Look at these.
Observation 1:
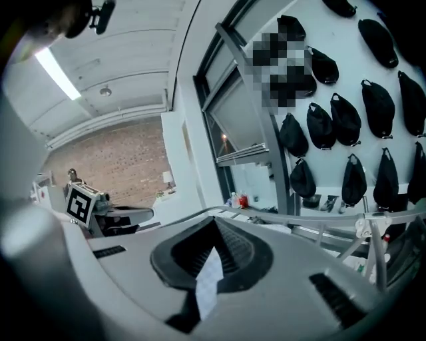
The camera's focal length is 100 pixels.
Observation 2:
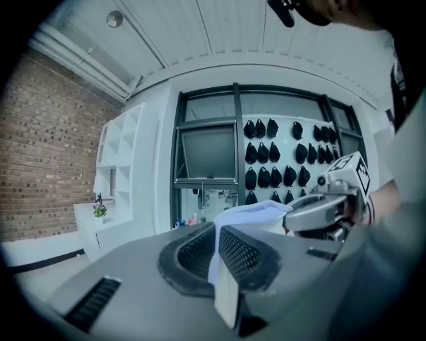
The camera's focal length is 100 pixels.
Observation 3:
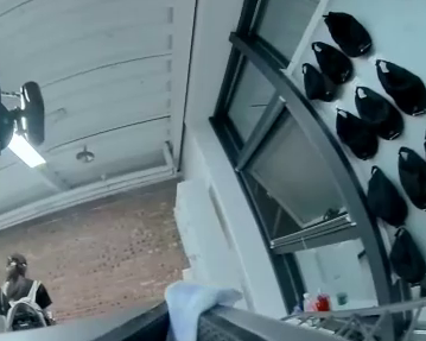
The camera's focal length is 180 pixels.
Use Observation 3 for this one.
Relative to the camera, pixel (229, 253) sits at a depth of 1.40 m.
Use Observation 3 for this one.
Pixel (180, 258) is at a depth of 2.25 m.
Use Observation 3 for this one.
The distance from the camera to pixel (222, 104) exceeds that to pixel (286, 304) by 0.69 m.
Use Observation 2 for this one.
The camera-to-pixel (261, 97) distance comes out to 1.32 m.
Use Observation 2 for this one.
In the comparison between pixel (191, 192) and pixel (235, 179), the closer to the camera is pixel (235, 179).
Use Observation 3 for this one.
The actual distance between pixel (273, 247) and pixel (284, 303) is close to 0.51 m.
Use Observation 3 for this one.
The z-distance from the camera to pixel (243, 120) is 1.83 m.
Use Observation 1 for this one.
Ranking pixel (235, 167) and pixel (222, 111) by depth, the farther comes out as pixel (235, 167).
